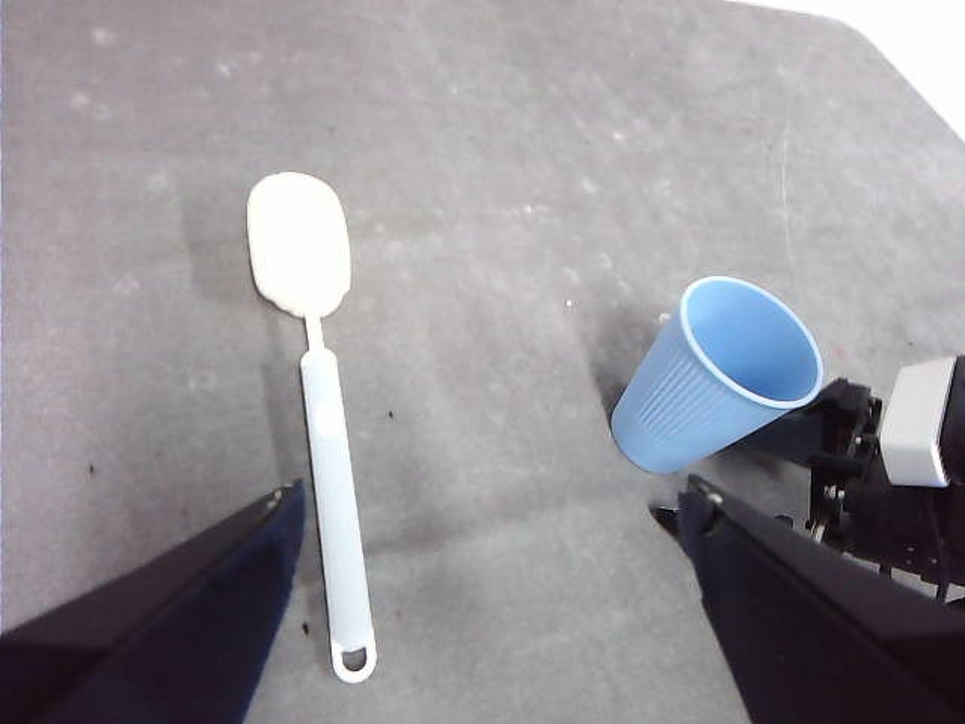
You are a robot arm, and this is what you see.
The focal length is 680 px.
the cup brush forward distance from tips along the gripper's axis - 198 mm
